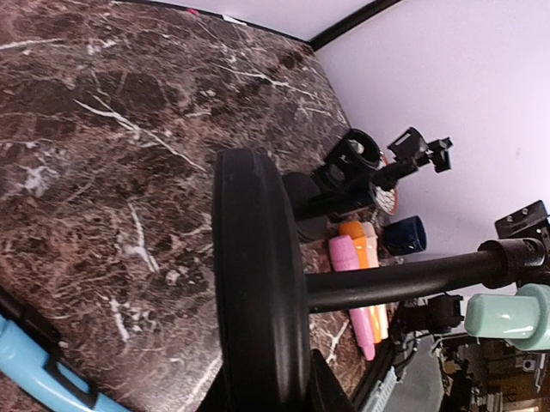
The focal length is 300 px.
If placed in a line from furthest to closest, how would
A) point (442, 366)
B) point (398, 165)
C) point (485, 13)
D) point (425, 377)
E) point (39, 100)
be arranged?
1. point (442, 366)
2. point (425, 377)
3. point (485, 13)
4. point (398, 165)
5. point (39, 100)

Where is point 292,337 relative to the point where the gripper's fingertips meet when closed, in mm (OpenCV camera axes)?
(3, -28, -37)

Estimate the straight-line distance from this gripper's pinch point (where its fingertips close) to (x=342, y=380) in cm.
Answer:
41.3

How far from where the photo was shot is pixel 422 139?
343 millimetres

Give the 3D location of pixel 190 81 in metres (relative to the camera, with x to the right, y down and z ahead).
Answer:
(-0.104, -0.169, 0.365)

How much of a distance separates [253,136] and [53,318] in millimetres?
349

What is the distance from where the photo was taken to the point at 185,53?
1.222ft

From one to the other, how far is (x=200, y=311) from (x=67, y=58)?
0.310 m

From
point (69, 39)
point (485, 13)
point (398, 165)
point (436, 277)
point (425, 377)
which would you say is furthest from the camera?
point (425, 377)

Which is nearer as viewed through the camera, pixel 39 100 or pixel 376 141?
pixel 39 100

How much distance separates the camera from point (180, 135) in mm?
331

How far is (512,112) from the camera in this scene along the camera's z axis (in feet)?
1.727

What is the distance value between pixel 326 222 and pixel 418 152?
0.612 feet

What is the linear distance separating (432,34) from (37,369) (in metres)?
0.914

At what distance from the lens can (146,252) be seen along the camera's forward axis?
0.865ft

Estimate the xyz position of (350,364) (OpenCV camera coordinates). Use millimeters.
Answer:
(140, 267, 440)

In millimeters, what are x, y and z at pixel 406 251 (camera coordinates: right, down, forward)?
(332, 107, 649)

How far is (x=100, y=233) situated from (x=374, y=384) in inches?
21.20

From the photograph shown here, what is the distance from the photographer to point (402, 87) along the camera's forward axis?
68.6 centimetres

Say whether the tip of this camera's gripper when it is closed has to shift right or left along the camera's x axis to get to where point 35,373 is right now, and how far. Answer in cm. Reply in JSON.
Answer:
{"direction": "left", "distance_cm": 14.2}

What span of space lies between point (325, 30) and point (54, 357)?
2.955 ft

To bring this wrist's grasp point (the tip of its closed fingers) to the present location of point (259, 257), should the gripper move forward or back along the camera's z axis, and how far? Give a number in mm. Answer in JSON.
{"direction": "back", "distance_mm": 32}

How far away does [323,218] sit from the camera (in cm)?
46.4

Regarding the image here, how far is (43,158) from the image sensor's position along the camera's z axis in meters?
0.209

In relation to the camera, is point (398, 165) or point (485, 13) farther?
point (485, 13)

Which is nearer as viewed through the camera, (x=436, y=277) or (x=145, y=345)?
(x=436, y=277)

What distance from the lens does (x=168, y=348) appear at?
247mm
